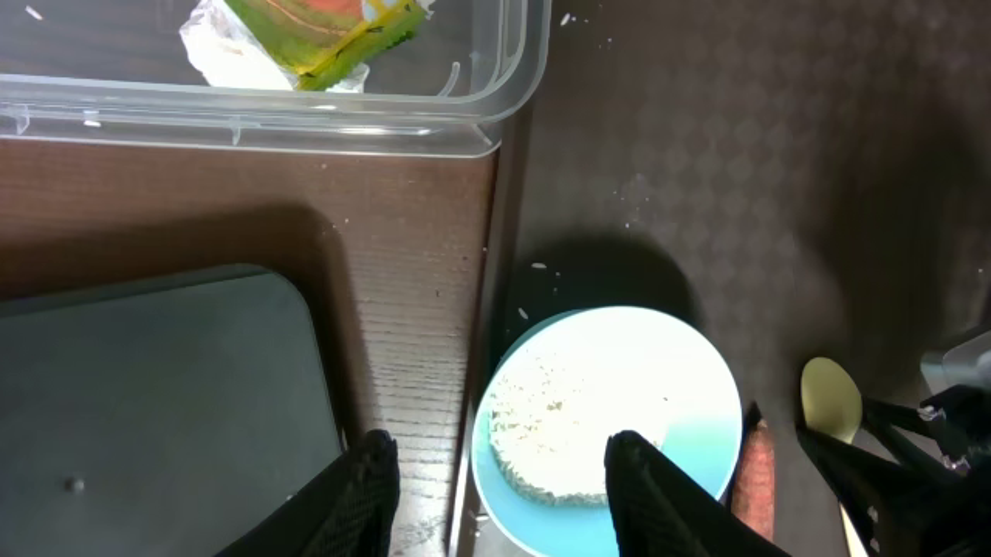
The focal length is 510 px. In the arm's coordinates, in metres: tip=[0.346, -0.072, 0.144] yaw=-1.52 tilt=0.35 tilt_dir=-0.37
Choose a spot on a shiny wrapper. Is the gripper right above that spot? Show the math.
Shiny wrapper: at (318, 28)
Spot straight below the gripper: (451, 308)
Gap right in the image ≈ -0.048 m
Gap up in the image ≈ 0.111 m
Image right, in the arm's axes = (cos(yaw), sin(yaw)) = (cos(-1.52), sin(-1.52)) = (0.051, -0.999)
Image up, in the arm's axes = (-sin(yaw), cos(yaw)) = (0.999, 0.051)
Move = gap right × image right + gap up × image up = -0.048 × (0.051, -0.999) + 0.111 × (0.999, 0.051) = (0.108, 0.054) m
New position = tip + move = (0.346, -0.072) + (0.108, 0.054) = (0.454, -0.018) m
Distance to move = √(0.108² + 0.054²) = 0.121 m
Lined up (within 0.02 m)? 0.121 ≥ 0.02, so no
